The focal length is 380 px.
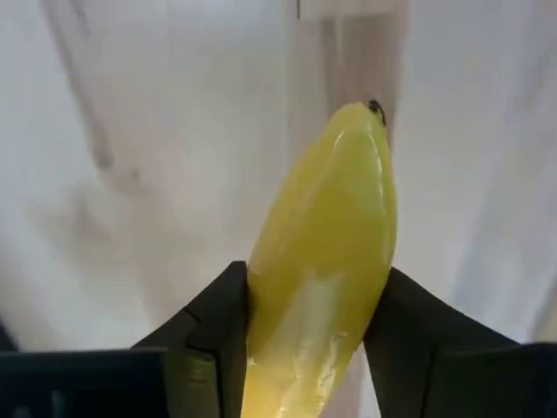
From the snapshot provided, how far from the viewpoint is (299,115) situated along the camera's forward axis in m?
0.159

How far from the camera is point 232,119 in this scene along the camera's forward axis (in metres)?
0.160

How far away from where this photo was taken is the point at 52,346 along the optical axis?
0.243 m

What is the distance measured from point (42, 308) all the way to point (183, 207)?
0.123 metres

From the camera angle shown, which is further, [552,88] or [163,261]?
[163,261]

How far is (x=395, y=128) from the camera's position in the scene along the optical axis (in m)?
0.162

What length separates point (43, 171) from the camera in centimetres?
17.4

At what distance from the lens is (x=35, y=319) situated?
9.00 inches

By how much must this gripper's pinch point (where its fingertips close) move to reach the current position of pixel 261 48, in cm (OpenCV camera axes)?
(-1.2, -8.2, 3.6)

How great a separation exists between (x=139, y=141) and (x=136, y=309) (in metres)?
0.110

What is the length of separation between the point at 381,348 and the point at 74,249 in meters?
0.176

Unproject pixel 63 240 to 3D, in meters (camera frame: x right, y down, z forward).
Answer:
(-0.115, 0.017, 0.196)

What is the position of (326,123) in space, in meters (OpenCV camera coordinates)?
(0.020, -0.036, 0.161)

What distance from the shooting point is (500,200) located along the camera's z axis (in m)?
0.181

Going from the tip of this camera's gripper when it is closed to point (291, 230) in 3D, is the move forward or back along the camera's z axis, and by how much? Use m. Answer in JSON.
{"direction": "back", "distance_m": 0.024}

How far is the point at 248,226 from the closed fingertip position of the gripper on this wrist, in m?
0.084

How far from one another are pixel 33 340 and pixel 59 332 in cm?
2.3

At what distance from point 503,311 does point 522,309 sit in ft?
0.035

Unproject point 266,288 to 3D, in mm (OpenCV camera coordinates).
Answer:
(-3, 19, 89)

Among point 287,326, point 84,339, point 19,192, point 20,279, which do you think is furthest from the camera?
point 84,339

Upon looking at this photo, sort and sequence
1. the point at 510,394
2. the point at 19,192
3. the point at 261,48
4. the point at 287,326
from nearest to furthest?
the point at 510,394 → the point at 287,326 → the point at 261,48 → the point at 19,192

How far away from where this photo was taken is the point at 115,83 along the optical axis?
6.00 inches

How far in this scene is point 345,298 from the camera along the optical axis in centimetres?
8.7

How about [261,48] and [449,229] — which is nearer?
[261,48]

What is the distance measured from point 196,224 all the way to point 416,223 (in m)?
0.109

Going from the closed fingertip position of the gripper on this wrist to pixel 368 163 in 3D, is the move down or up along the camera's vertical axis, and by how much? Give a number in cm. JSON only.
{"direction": "up", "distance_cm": 3.0}

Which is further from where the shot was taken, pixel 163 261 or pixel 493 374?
pixel 163 261
